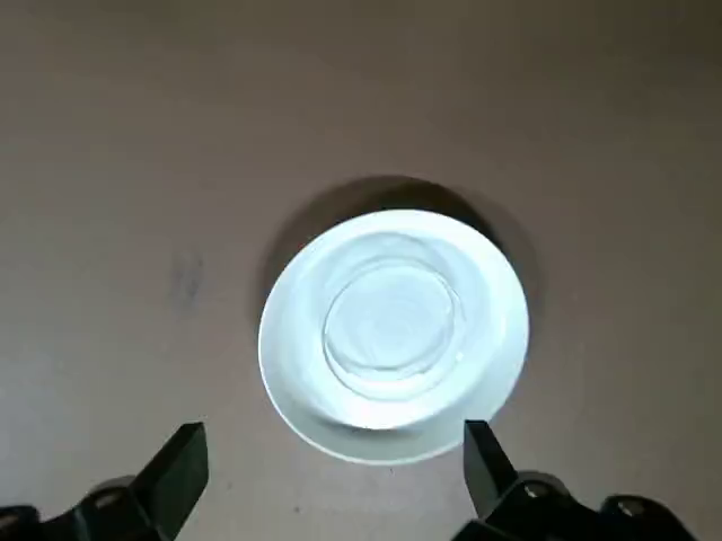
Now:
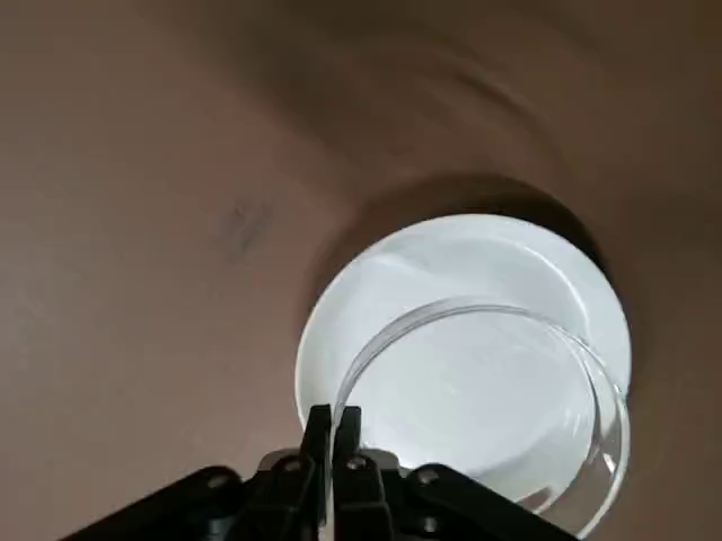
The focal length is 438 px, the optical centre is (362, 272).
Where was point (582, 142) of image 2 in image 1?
[430, 130]
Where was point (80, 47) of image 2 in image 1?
[7, 184]
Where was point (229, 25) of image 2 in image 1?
[117, 129]
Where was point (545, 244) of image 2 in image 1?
[424, 220]
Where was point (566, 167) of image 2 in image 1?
[424, 153]
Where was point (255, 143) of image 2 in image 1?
[171, 213]
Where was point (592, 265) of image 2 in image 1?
[465, 225]
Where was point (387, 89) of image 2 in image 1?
[260, 139]
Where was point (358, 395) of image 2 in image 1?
[322, 380]
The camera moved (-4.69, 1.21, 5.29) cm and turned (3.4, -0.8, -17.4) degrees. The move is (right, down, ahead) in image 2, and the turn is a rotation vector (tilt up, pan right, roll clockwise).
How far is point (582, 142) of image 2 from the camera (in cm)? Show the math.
Match in image 1: (430, 130)
Lens distortion: small
With the camera's turn undone = (430, 130) rotated by (-3.4, 0.8, 17.4) degrees = (470, 185)
Shift in x = 470 - 582 = -112 px
Pixels from centre = 470 - 362 = 108 px
Depth = (focal length * move right - pixels from centre * move ahead) / shift = (438 * (-4.69) - 108 * 5.29) / (-112) = (-2054.22 - 571.32) / (-112) = -2625.54 / (-112) = 23.4 cm
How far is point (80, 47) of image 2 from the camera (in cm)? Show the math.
Match in image 1: (7, 184)
Lens distortion: small
With the camera's turn undone = (7, 184) rotated by (-3.4, 0.8, 17.4) degrees = (60, 113)
Shift in y = 113 - 47 = 66 px
Pixels from centre = 113 - 272 = -159 px
Depth = (focal length * move down - pixels from centre * move ahead) / shift = (438 * 1.21 - (-159) * 5.29) / 66 = (529.98 - (-841.11)) / 66 = 1371.09 / 66 = 20.8 cm
